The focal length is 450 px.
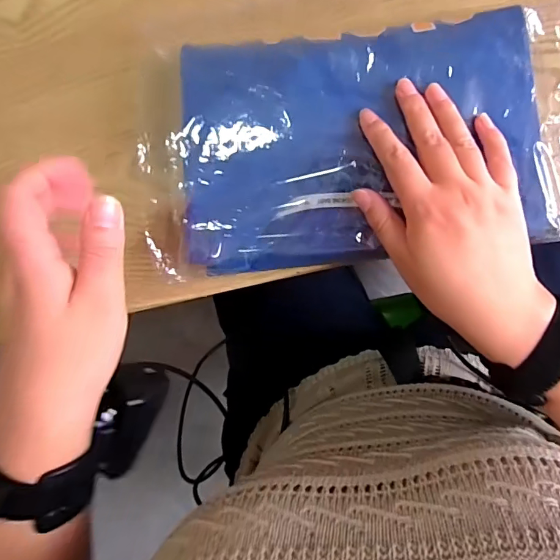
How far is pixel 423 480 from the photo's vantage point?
221 millimetres

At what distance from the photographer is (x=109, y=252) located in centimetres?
24.3

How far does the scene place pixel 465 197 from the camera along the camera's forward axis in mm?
248

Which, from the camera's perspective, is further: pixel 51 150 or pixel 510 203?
pixel 51 150

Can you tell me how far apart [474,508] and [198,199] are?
0.24 meters

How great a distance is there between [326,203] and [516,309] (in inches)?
5.35

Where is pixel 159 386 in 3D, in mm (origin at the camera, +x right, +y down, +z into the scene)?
(-72, 62, 305)

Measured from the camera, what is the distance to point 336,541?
8.20 inches

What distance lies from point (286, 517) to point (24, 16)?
42.7 cm

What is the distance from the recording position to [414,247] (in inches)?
10.20

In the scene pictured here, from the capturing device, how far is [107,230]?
0.24 meters

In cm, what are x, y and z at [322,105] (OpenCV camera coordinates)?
(2.9, -11.7, 28.2)

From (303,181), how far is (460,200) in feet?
0.35

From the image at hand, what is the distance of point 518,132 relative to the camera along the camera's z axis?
0.853ft

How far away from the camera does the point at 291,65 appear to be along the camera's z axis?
29.0 cm

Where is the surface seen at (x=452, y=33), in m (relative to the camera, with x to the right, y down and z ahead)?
(0.118, -0.170, 0.271)

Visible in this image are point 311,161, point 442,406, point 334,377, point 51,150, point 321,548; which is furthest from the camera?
point 334,377

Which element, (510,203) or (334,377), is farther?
(334,377)

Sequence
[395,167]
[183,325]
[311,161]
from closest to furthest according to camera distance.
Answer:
[395,167] < [311,161] < [183,325]

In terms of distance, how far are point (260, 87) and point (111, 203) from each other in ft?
0.42

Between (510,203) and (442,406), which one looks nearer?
(510,203)

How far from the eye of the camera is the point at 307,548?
20.9 cm

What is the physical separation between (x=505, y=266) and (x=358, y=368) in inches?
8.98
